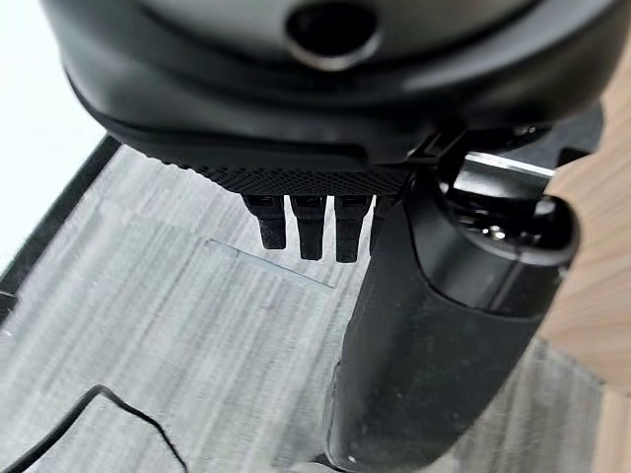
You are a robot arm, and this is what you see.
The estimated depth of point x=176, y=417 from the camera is 55.2 centimetres.
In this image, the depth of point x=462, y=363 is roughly 6.1 centimetres.
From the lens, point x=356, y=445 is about 8.8 centimetres away.
